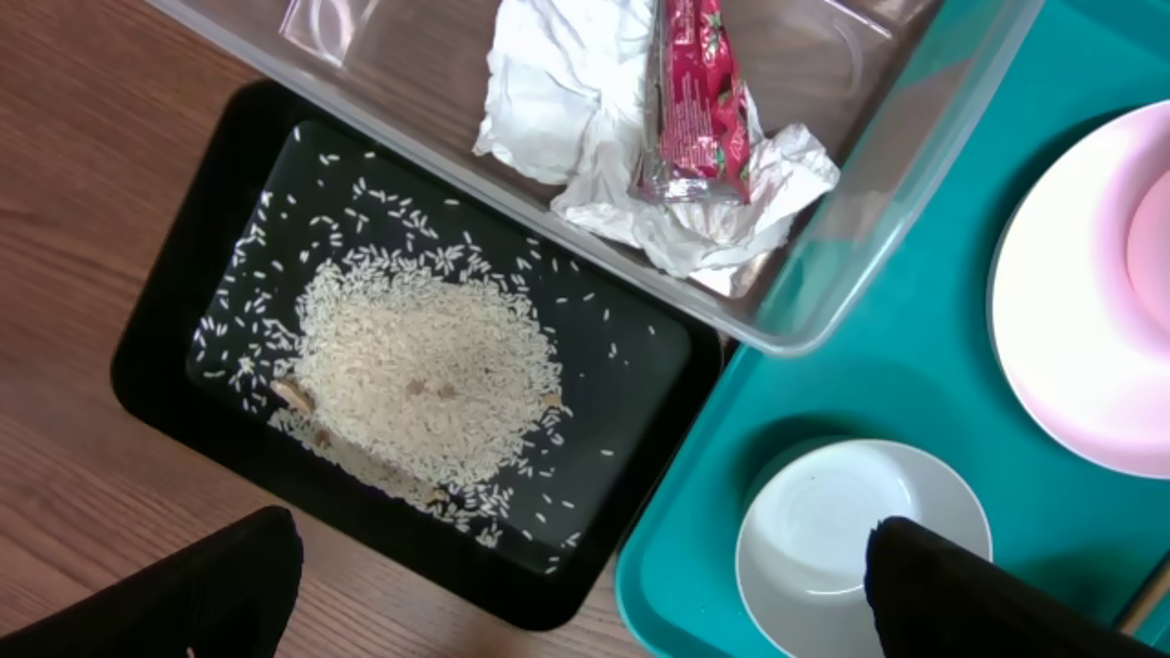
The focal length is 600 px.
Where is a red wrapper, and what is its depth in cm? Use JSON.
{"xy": [697, 152], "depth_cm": 25.7}
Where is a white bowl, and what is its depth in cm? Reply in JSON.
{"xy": [863, 481], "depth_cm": 32.2}
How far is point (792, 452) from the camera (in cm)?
31.9
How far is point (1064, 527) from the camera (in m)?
0.322
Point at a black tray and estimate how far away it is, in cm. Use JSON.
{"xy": [189, 412], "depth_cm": 32.9}
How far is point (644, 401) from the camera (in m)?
0.326
